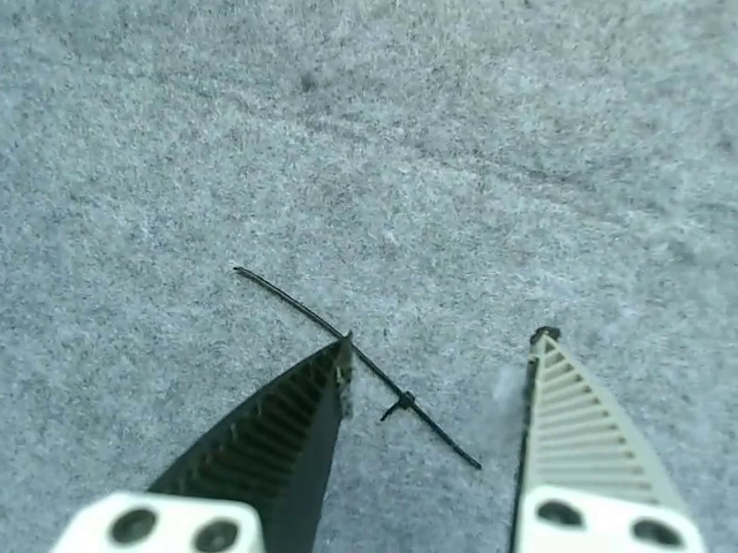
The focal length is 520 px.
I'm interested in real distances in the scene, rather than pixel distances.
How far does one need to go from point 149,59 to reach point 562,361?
159 mm

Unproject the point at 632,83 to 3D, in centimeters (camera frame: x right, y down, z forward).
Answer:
(7.5, -5.5, 14.9)

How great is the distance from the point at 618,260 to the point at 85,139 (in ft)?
0.600

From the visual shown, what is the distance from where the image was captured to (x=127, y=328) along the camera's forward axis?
0.643 feet

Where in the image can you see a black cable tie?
(405,401)

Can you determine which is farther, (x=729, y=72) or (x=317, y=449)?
(x=729, y=72)

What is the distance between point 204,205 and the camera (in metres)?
0.180

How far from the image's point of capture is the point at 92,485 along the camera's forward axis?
0.697ft

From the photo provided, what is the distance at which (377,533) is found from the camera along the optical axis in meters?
0.192

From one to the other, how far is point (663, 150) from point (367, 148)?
3.43 inches

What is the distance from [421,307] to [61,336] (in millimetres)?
140

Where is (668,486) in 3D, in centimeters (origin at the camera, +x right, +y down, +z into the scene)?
(4.6, 3.2, 8.0)

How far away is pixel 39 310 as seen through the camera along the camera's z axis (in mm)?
202

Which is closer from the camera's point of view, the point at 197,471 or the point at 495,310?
the point at 197,471

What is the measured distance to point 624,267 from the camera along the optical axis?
0.159 metres

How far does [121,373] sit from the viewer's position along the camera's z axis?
0.200 metres

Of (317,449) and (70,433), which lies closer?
(317,449)

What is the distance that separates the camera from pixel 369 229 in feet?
0.562
